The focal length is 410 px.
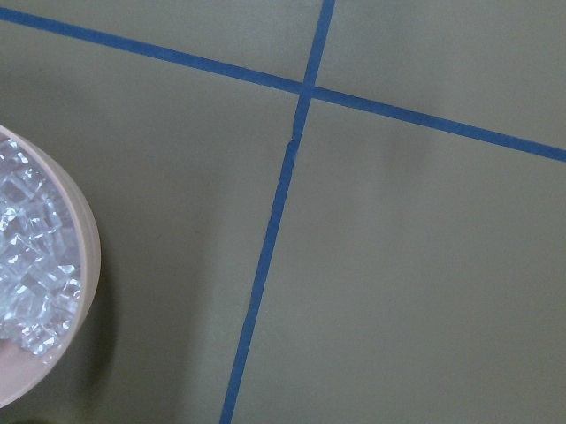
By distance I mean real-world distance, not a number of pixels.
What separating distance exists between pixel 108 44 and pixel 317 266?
0.257 m

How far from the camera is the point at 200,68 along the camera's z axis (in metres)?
0.342

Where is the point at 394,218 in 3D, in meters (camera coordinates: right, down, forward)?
(0.096, 0.007, 0.355)

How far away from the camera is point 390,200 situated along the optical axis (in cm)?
35.4

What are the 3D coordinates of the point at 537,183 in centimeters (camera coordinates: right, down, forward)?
(22.1, -2.4, 35.6)

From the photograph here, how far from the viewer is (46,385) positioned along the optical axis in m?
0.355

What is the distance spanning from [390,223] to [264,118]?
14.1 centimetres

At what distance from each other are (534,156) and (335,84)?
0.605ft

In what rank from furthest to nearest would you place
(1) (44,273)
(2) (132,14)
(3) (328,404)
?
(3) (328,404) > (2) (132,14) > (1) (44,273)

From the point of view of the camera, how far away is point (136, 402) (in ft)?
1.177

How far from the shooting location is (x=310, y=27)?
0.343 metres

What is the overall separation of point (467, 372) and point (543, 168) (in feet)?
0.632

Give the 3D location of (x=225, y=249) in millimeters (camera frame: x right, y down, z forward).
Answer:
(-50, 34, 353)

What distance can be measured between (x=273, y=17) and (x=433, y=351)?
321mm

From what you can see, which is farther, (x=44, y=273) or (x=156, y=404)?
(x=156, y=404)

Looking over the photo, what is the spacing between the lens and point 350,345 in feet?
1.185

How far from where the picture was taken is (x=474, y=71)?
348 mm

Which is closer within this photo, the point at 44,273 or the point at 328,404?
the point at 44,273

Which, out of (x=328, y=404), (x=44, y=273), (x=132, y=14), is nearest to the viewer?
(x=44, y=273)

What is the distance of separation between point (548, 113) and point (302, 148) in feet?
0.706

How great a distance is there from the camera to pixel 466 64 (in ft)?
1.141

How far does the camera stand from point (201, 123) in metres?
0.345
